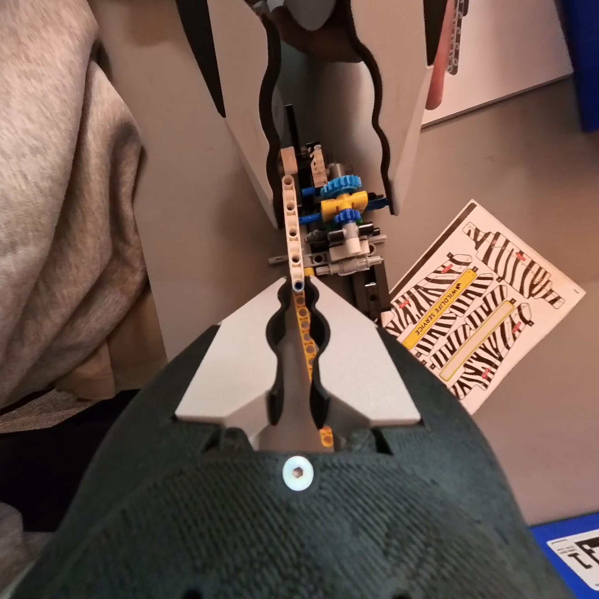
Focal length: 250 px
Give me the range from the camera to point (444, 36). (in centimetres) Digits only. 12.1
Give me the range from the camera to point (520, 246). (in centimetres) Digits only. 18.3
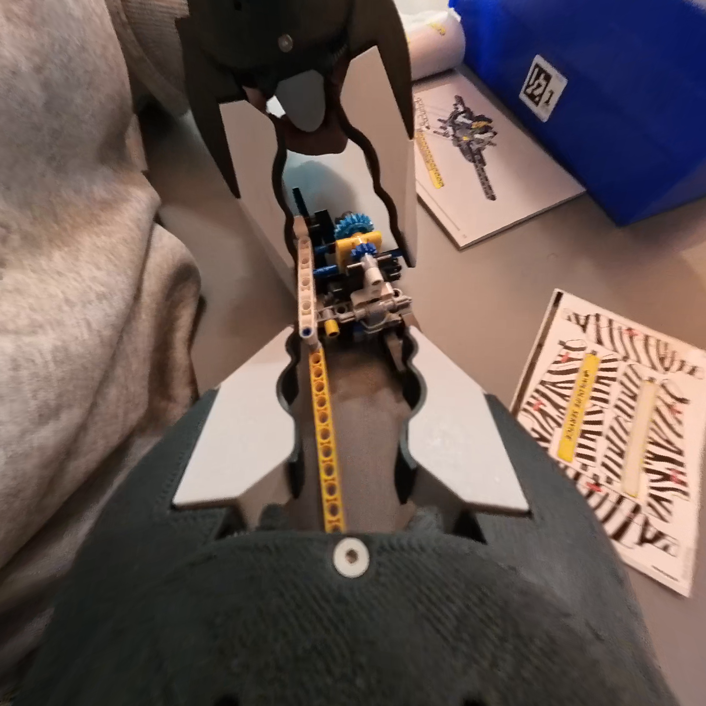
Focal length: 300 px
Give me the range from the camera to point (47, 488). (in centimetres) Digits only. 11.6
Give me the range from the camera to point (477, 380). (in centimetres) Digits only. 18.7
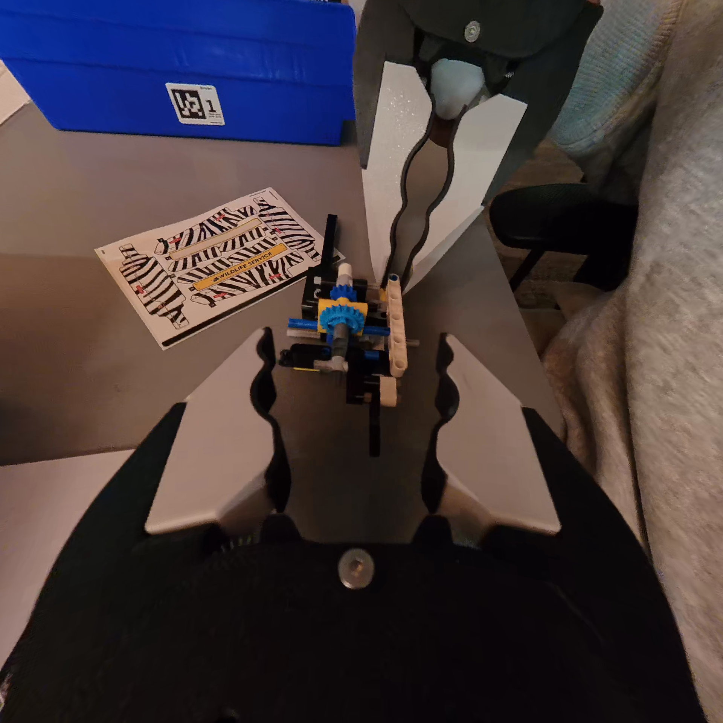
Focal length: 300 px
Give me the range from the camera to point (384, 277). (in centimetres) Digits only. 18.3
Give me the range from the camera to point (101, 459). (in centimetres) Digits only. 15.0
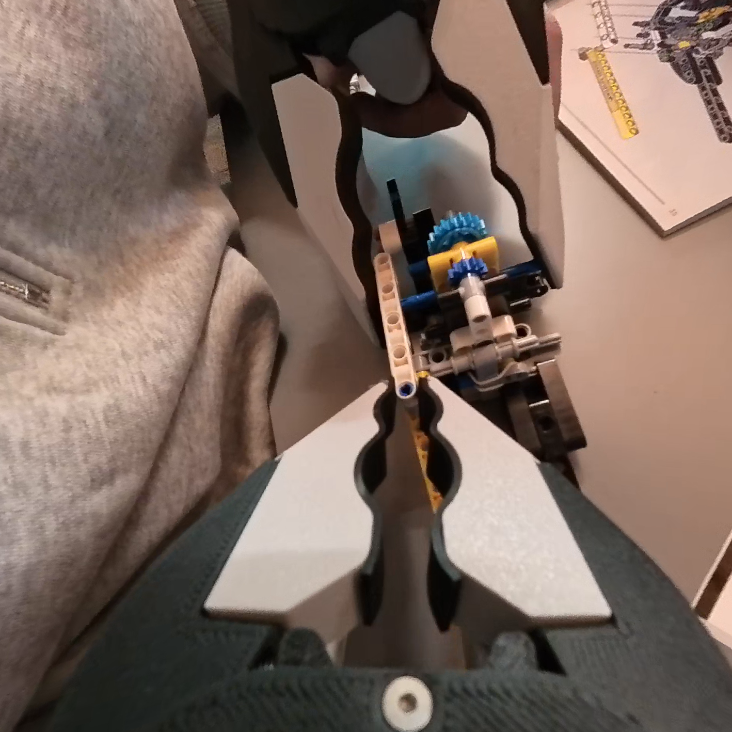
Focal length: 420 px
Give me the range from the camera to point (38, 424). (in centimetres) Digits only. 14.3
Give me the range from the camera to point (51, 502). (in centimetres) Digits only. 13.3
